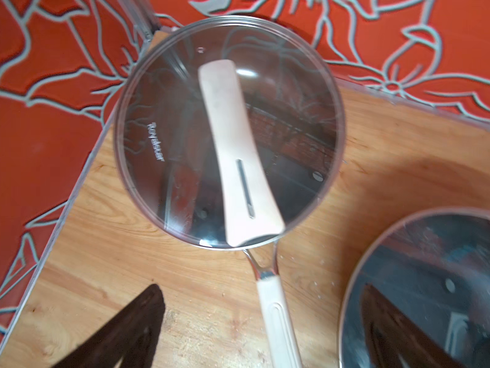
- tool-frame planar end effector move to the cream handle at (235, 150): Left by 2.4 cm; up by 1.7 cm
- gripper advance to level with the cream handle at (235, 150): 13.7 cm
